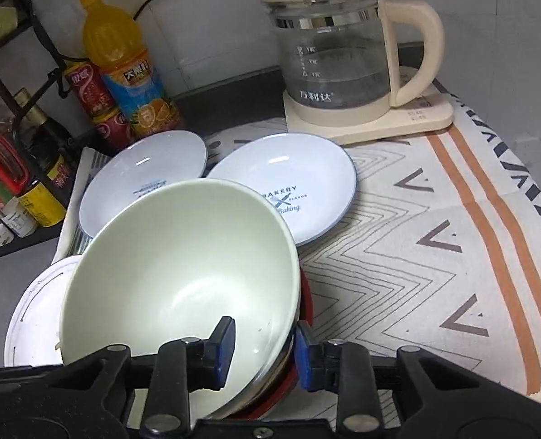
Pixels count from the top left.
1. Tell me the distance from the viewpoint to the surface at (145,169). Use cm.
It's 49.2 centimetres away.
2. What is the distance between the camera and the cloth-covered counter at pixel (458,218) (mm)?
Roughly 314 millimetres from the viewpoint.
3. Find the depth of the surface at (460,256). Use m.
About 0.287 metres.
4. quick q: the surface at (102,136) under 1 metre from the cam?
Yes.
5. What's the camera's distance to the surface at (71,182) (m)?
The camera is 0.454 metres from the surface at (71,182).
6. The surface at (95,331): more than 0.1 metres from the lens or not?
Yes.
